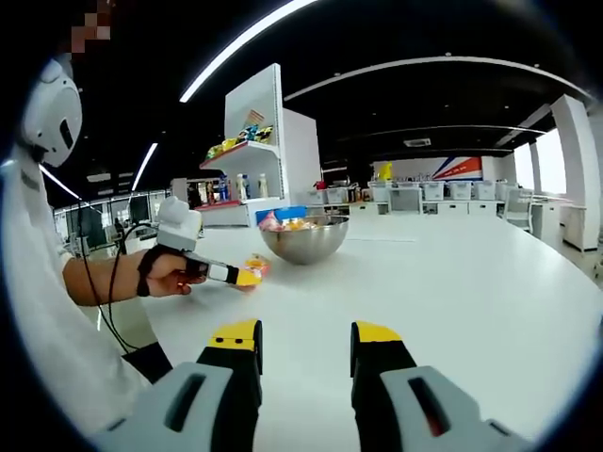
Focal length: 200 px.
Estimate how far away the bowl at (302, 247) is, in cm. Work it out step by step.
Real size ≈ 15.3 cm
Edges: (273, 251), (347, 228)
Size in the image = √((347 - 273)² + (251 - 228)²) = 77 px
Depth = focal length × real size / size in the image = 200 × 15.3 / 77 = 39.7 cm
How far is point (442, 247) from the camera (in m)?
0.422
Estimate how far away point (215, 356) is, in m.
0.065
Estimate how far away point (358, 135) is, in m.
4.834
